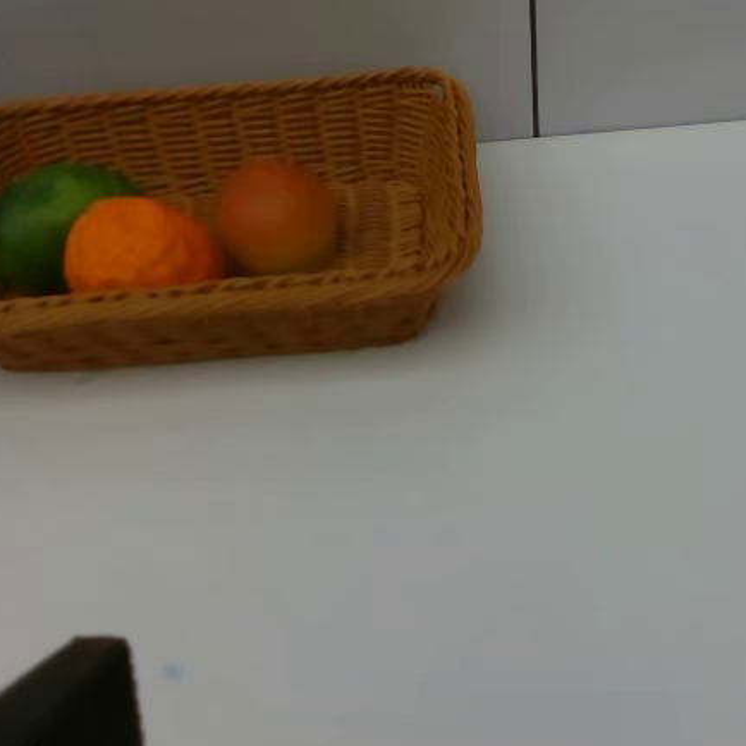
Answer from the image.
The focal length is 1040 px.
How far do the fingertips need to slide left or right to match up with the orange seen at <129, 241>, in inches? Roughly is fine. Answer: Looks like 6 in left.
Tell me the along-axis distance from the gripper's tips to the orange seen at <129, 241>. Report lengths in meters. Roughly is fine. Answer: The orange seen at <129, 241> is 0.39 m ahead.
